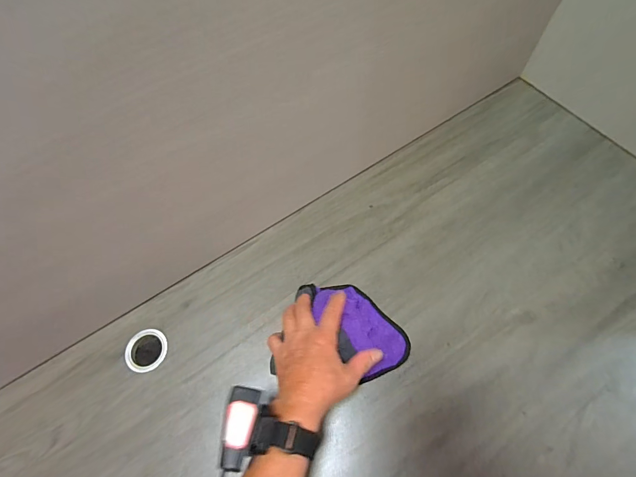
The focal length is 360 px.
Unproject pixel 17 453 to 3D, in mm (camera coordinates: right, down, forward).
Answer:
(-377, 269, 449)

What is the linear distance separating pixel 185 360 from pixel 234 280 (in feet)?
0.419

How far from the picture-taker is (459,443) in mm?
434

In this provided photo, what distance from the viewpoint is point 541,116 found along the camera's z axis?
661mm

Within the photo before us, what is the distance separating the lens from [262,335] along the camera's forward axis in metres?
0.504

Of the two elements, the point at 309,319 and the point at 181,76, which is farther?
the point at 309,319

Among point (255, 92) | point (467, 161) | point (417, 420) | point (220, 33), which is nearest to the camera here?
point (220, 33)

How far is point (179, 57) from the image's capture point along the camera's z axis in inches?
11.40

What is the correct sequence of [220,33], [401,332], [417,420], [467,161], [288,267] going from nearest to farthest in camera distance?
[220,33] < [417,420] < [401,332] < [288,267] < [467,161]

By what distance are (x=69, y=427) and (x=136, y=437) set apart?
3.68 inches

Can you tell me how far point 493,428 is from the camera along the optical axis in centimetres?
44.2

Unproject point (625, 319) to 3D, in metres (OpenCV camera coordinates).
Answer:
(0.426, 0.112, 0.495)

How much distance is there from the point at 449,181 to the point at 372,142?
0.146m

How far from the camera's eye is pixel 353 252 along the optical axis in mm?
552

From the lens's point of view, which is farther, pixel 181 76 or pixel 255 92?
pixel 255 92

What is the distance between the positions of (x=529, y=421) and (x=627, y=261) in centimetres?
28.7

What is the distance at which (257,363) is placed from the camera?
19.18 inches

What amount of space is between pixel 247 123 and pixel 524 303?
0.444 meters

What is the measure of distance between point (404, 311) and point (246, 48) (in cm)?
38.3

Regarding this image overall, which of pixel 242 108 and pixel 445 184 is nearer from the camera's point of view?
pixel 242 108

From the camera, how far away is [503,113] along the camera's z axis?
666 millimetres

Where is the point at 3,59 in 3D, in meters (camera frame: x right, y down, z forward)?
(-0.204, -0.116, 0.232)

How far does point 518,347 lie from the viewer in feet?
1.578
